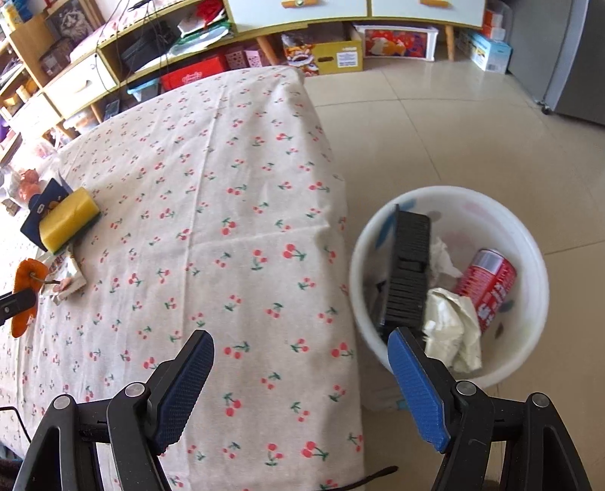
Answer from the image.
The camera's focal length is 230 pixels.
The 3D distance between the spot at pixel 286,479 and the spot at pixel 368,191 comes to 60.1cm.
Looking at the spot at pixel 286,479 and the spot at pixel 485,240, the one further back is the spot at pixel 485,240.
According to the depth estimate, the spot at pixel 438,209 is 25.7cm from the camera.
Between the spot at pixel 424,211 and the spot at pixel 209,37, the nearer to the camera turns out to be the spot at pixel 424,211.
